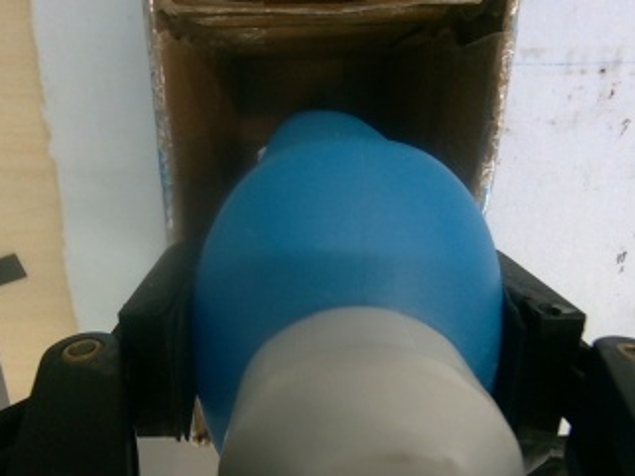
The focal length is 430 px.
Query: Give me the depth of the spot at pixel (30, 361).
a. 33.2 cm
b. 17.4 cm
Result: a. 33.2 cm
Query: From the spot at pixel (534, 240), how far is the blue bottle at (344, 260)?
a. 56.5 cm
b. 29.6 cm
Result: b. 29.6 cm
Query: Length of the straight line joining the spot at pixel (451, 211) and the spot at pixel (167, 393)?
a. 1.4 cm
b. 6.1 cm
c. 3.0 cm
Result: b. 6.1 cm
Query: What's the camera depth reading for the spot at pixel (451, 211)?
a. 8.2 cm
b. 16.6 cm
c. 2.0 cm
d. 4.1 cm
Result: a. 8.2 cm
Query: What depth does the camera see the blue bottle at (344, 260) at?
a. 4.7 cm
b. 3.0 cm
c. 7.3 cm
Result: c. 7.3 cm
Query: How far back from the lens is the spot at pixel (453, 312)?
a. 4.2 cm
b. 7.7 cm
c. 2.3 cm
Result: b. 7.7 cm
